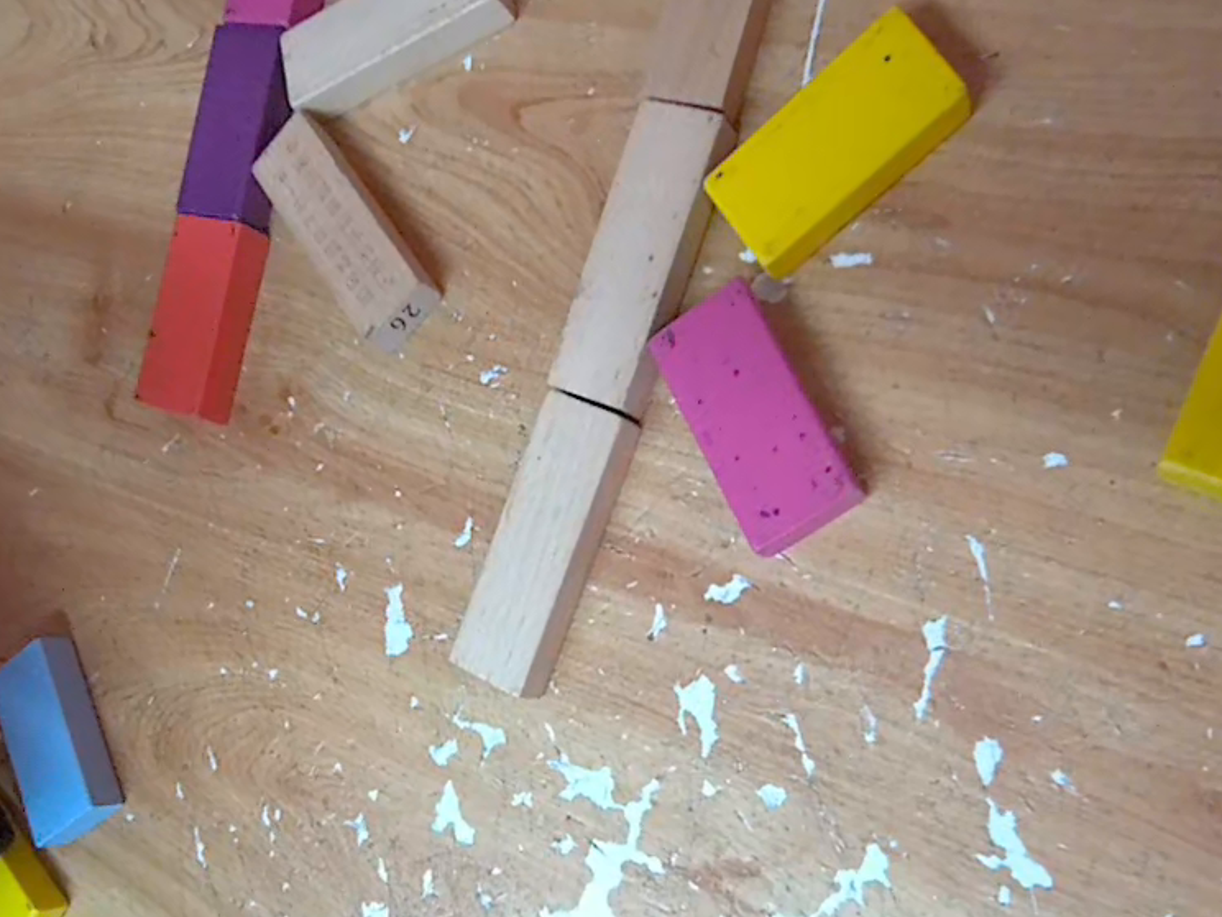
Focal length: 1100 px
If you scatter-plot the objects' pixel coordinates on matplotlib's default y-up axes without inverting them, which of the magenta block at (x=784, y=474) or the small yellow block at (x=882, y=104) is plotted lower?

the small yellow block

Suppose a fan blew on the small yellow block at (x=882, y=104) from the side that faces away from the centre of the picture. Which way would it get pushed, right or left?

left

